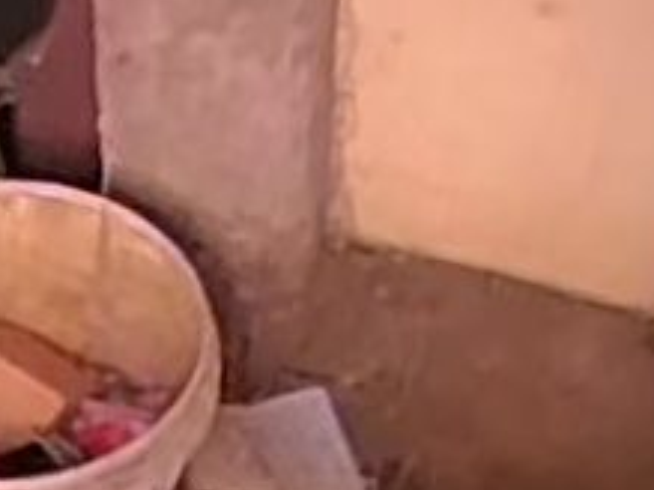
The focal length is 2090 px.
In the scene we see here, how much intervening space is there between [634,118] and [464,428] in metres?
0.32

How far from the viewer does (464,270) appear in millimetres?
2041

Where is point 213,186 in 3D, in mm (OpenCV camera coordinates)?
(-98, -50, 1799)

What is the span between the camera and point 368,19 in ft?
6.05

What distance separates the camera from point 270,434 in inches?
73.86

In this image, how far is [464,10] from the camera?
6.008ft

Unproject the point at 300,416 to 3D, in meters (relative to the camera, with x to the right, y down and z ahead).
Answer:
(-0.025, 0.158, 1.918)

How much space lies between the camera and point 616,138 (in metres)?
1.93

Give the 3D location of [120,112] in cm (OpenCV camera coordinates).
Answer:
(-17.1, -11.0, 173.1)

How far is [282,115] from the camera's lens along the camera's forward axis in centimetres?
172.4

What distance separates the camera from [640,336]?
202.6 centimetres

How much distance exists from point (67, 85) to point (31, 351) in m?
0.31

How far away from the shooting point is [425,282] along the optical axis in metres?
2.03

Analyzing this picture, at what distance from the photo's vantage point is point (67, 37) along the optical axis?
6.121 feet
